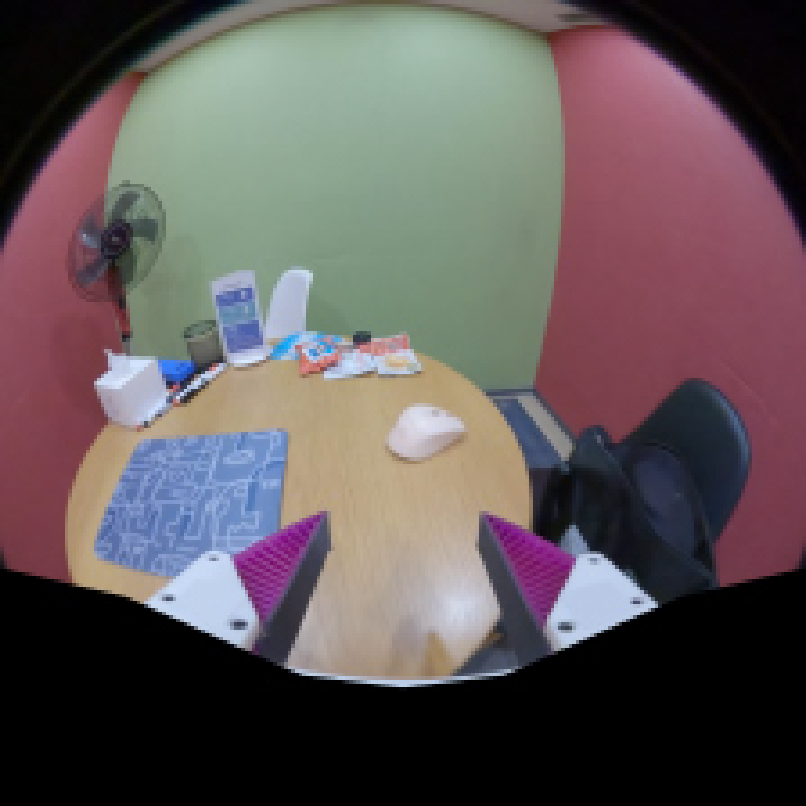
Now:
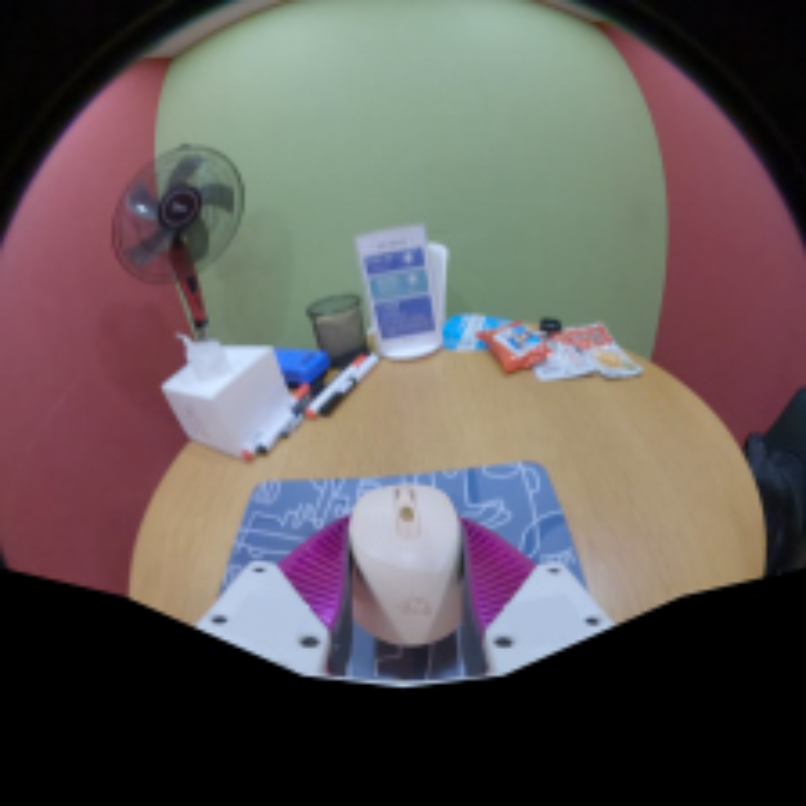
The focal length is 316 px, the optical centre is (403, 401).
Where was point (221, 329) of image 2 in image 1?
[143, 338]
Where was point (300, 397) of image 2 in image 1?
[173, 391]
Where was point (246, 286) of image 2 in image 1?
[165, 302]
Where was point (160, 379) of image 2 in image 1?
[92, 378]
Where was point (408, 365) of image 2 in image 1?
[244, 370]
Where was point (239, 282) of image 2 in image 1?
[160, 299]
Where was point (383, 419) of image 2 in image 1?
[213, 405]
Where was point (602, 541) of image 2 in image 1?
[306, 479]
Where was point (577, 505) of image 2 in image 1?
[300, 456]
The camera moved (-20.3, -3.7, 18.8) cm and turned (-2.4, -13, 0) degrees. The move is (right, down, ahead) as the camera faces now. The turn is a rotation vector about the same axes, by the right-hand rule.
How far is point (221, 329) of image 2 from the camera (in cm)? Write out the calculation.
Match in image 1: (143, 338)
Lens distortion: too large to triangulate
Depth: about 127.8 cm
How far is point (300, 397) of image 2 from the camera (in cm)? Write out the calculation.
Match in image 1: (173, 391)
Lens distortion: too large to triangulate
Depth: about 41.8 cm
